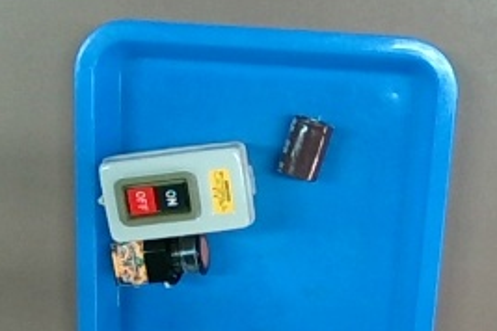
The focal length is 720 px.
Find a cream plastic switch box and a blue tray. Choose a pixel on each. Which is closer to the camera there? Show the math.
Cream plastic switch box: pixel (194, 190), depth ~ 48.7 cm
Blue tray: pixel (315, 304), depth ~ 56.4 cm
Depths: 48.7 < 56.4
Closer: cream plastic switch box
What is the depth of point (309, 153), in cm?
51.2
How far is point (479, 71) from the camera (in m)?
0.522
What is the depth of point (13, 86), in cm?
52.1
